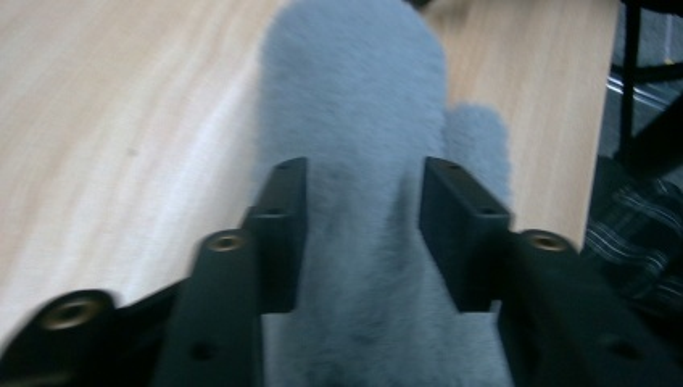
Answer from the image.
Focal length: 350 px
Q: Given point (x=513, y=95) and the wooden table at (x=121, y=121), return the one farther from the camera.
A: point (x=513, y=95)
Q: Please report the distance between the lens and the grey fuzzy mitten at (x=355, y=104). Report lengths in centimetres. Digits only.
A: 16.3
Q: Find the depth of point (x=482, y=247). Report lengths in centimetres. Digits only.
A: 7.9
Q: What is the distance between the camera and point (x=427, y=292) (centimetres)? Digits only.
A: 14.6
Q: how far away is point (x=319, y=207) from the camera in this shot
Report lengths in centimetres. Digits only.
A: 14.5
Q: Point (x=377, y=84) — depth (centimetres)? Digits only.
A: 16.8
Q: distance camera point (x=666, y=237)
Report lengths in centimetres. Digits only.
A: 27.3
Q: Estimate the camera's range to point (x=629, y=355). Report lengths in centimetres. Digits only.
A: 5.0
